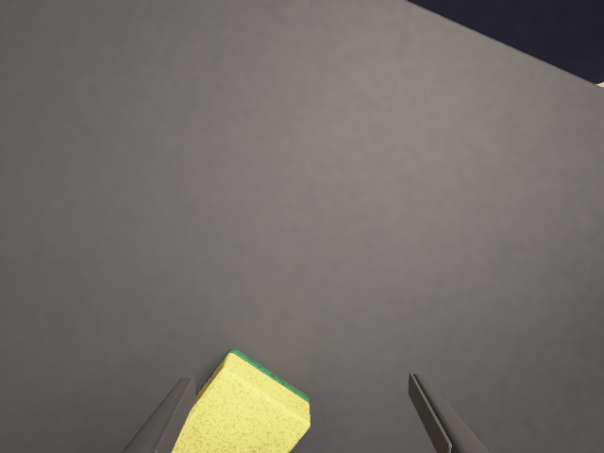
Checking: how far is the sponge at x=244, y=411 from my camera right now? In inches, please.
8.5

Depth of pixel x=359, y=369 from the viewer? In inches, please.
9.5

Pixel x=310, y=244 is how far from the camera? In inches, please.
9.0

What is the depth value of pixel x=223, y=153? In inches, please.
8.6

Q: distance between the sponge at x=244, y=411 and pixel x=223, y=153? In inches, please.
6.8

